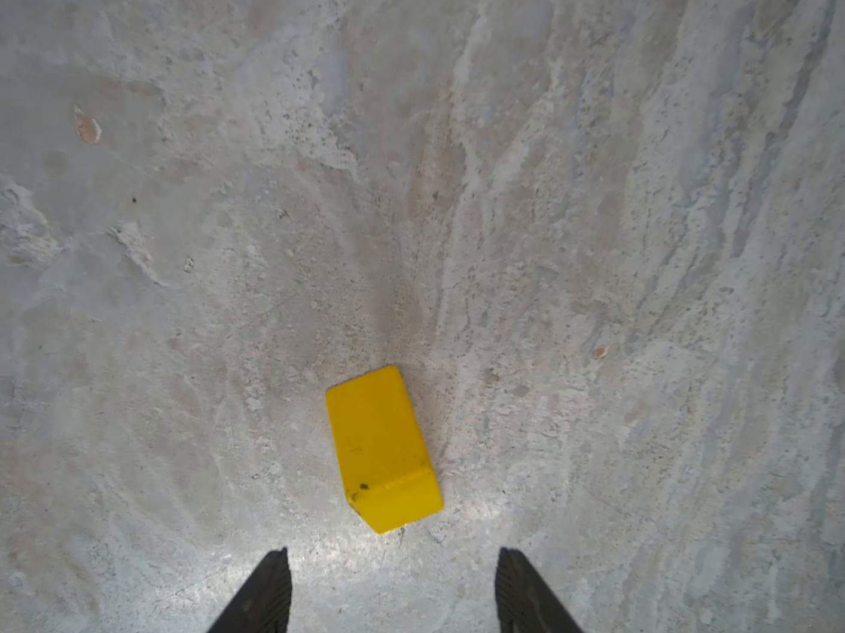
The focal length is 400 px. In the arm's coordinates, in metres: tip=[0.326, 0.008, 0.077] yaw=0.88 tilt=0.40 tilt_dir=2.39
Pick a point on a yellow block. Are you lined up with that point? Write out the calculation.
Yellow block: at (381, 449)
Spot straight below the gripper: (383, 503)
Offset right in the image: about 0.000 m
Offset up in the image: about 0.014 m
Image right, in the arm's axes = (cos(yaw), sin(yaw)) = (cos(0.88), sin(0.88)) = (0.637, 0.771)
Image up, in the arm's axes = (-sin(yaw), cos(yaw)) = (-0.771, 0.637)
Move = offset right * image right + offset up * image up = 0.000 * (0.637, 0.771) + 0.014 * (-0.771, 0.637) = (-0.011, 0.009) m
Target = tip + move = (0.326, 0.008) + (-0.011, 0.009) = (0.315, 0.017) m
Distance to move = sqrt((-0.011)^2 + 0.009^2) = 0.014 m
Lined up (within 0.02 m)? 0.014 < 0.02, so yes
